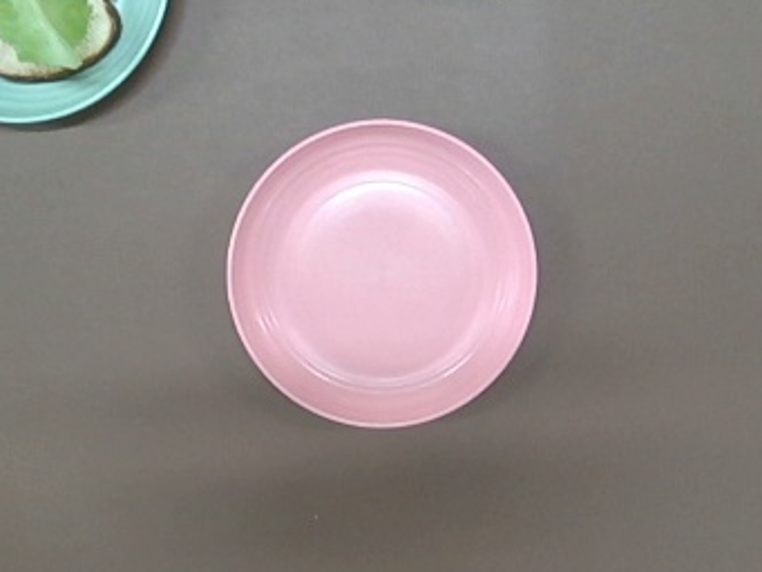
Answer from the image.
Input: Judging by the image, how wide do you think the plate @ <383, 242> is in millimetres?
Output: 195
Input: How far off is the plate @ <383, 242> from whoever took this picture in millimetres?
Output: 568
